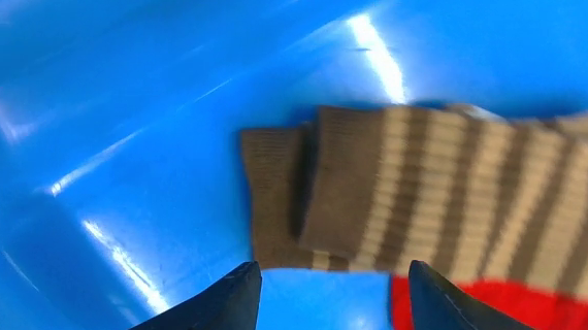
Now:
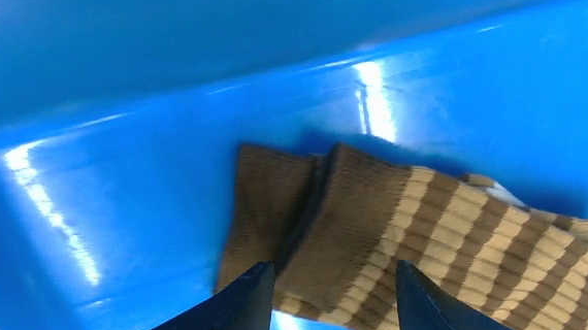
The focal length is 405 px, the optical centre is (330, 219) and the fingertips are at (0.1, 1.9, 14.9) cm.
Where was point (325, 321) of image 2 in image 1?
[355, 269]
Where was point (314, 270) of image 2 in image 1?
[330, 223]
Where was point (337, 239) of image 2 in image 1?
[341, 190]
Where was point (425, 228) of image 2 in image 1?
[414, 160]
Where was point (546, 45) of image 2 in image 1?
out of view
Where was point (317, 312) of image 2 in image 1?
[345, 263]
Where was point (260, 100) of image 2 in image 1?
[251, 88]
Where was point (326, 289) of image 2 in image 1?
[345, 238]
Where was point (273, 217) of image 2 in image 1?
[284, 185]
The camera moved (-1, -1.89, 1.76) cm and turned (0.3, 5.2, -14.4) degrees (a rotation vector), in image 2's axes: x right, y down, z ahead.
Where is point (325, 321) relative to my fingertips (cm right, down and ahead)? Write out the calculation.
Match in image 1: (355, 269)
Lens distortion: small
With the camera's turn undone = (355, 269) rotated by (-0.3, -5.2, 14.4) degrees = (305, 271)
Shift in y = 271 - 321 = -50 px
Pixels from centre = 271 - 219 = 52 px
Depth = (focal length * move down - pixels from centre * move ahead) / shift = (405 * (-1.89) - 52 * 1.76) / (-50) = (-765.45 - 91.52) / (-50) = -856.97 / (-50) = 17.1 cm
Right of the camera = (x - centre x) * depth / focal length = (325 - 330) * 17.1 / 405 = -0.2 cm
Down from the camera = (y - centre y) * depth / focal length = (321 - 219) * 17.1 / 405 = 4.3 cm
From the fingertips = (right, down, depth) - fingertips = (-0.2, 4.3, 17.1) - (0.1, 1.9, 14.9) = (-0.3, 2.4, 2.2) cm
If I closed now, would that point be between the fingertips? no
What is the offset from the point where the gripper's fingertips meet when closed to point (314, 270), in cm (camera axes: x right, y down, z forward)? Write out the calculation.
Match in image 1: (330, 223)
Lens distortion: small
With the camera's turn undone = (330, 223) rotated by (-0.3, -5.2, 14.4) degrees = (292, 220)
Shift in y = 220 - 270 = -50 px
Pixels from centre = 220 - 219 = 1 px
Depth = (focal length * move down - pixels from centre * move ahead) / shift = (405 * (-1.89) - 1 * 1.76) / (-50) = (-765.45 - 1.76) / (-50) = -767.21 / (-50) = 15.3 cm
Right of the camera = (x - centre x) * depth / focal length = (314 - 330) * 15.3 / 405 = -0.6 cm
Down from the camera = (y - centre y) * depth / focal length = (270 - 219) * 15.3 / 405 = 1.9 cm
From the fingertips = (right, down, depth) - fingertips = (-0.6, 1.9, 15.3) - (0.1, 1.9, 14.9) = (-0.7, 0.0, 0.4) cm
If I closed now, would that point be between the fingertips? yes
